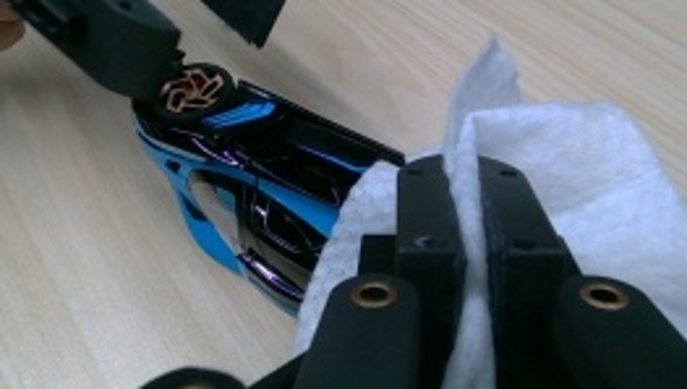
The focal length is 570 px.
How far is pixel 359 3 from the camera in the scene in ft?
0.923

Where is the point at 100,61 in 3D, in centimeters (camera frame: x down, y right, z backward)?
(-3.1, -5.6, -13.7)

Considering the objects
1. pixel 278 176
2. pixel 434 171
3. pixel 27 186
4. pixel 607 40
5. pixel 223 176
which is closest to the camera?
pixel 434 171

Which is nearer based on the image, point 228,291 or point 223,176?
point 223,176

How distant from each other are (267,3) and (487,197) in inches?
4.49

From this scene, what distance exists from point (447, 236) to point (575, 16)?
0.228 metres

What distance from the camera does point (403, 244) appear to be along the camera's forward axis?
0.073 metres

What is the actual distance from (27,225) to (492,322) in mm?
191

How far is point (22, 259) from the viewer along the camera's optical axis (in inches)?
8.06

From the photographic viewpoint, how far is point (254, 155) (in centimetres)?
13.5

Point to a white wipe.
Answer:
(617, 189)

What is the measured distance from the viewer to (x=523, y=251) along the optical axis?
68mm

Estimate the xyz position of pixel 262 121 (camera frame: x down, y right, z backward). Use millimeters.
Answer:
(-18, -19, -137)

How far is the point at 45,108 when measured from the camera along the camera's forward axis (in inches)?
9.92

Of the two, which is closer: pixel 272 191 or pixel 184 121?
pixel 272 191

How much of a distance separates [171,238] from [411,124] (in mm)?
99

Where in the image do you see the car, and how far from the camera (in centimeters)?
(265, 163), 13.3 centimeters

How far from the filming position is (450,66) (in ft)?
0.804

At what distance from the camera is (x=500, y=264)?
0.071 m
